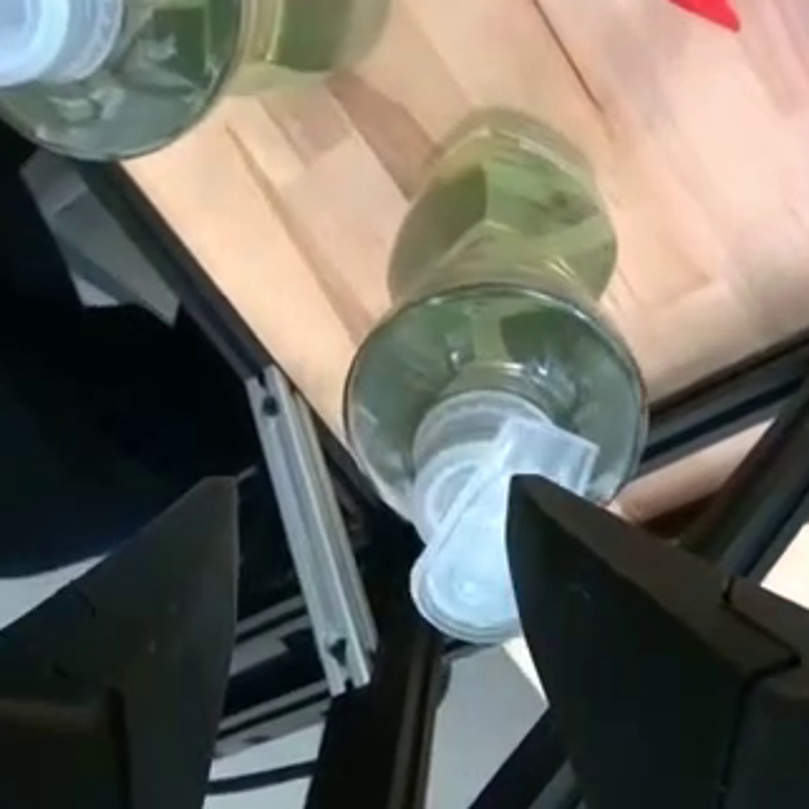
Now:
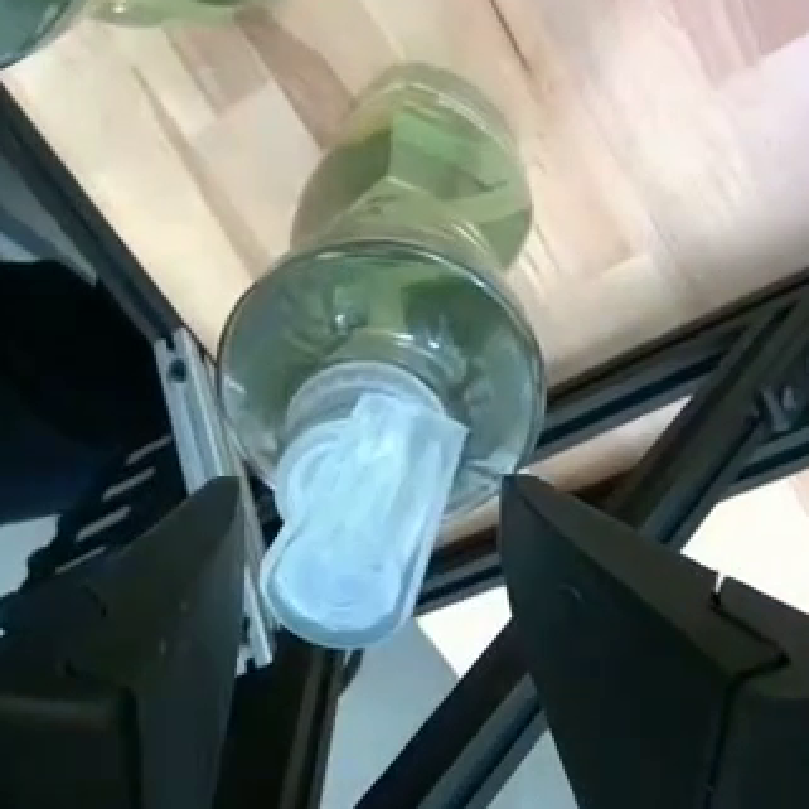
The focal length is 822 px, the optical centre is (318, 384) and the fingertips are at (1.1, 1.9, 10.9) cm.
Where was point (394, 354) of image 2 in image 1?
[506, 382]
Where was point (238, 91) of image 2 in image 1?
[324, 144]
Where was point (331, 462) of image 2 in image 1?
[467, 479]
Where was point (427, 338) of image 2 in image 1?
[536, 367]
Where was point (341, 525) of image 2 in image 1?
[480, 533]
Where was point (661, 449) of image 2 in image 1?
[745, 472]
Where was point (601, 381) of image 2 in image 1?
[681, 406]
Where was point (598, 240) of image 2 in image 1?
[673, 269]
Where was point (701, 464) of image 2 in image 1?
[787, 486]
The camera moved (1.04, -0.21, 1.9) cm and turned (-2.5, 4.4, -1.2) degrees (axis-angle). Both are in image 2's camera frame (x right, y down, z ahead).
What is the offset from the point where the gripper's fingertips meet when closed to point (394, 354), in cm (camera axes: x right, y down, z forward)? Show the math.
Match in image 1: (506, 382)
Lens distortion: small
Without the rotation = (506, 382) rotated by (2.5, -4.4, 1.2) degrees = (441, 350)
Disparity in x = 441 − 394 = 47 px
Pixels from centre = 441 − 318 = 123 px
Depth = (focal length × move right − pixels from centre × move ahead) / disparity = (822 × 1.04 − 123 × 1.9) / 47 = (854.88 − 233.7) / 47 = 621.18 / 47 = 13.2 cm
Right of the camera = (x − centre x) × depth / focal length = (394 − 318) × 13.2 / 822 = 1.2 cm
Down from the camera = (y − centre y) × depth / focal length = (354 − 384) × 13.2 / 822 = -0.5 cm
Offset = (right, down, depth) − fingertips = (1.2, -0.5, 13.2) − (1.1, 1.9, 10.9) = (0.1, -2.4, 2.3) cm
Would the fingertips close on that exact spot? no
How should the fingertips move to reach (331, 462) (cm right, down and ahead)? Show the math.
Match in image 1: (467, 479)
Lens distortion: small
Without the rotation = (467, 479) rotated by (2.5, -4.4, 1.2) degrees = (400, 444)
Disparity in x = 400 − 331 = 69 px
Pixels from centre = 400 − 318 = 82 px
Depth = (focal length × move right − pixels from centre × move ahead) / disparity = (822 × 1.04 − 82 × 1.9) / 69 = (854.88 − 155.8) / 69 = 699.08 / 69 = 10.1 cm
Right of the camera = (x − centre x) × depth / focal length = (331 − 318) × 10.1 / 822 = 0.2 cm
Down from the camera = (y − centre y) × depth / focal length = (462 − 384) × 10.1 / 822 = 1.0 cm
Offset = (right, down, depth) − fingertips = (0.2, 1.0, 10.1) − (1.1, 1.9, 10.9) = (-0.9, -0.9, -0.8) cm
Would the fingertips close on that exact spot? maybe
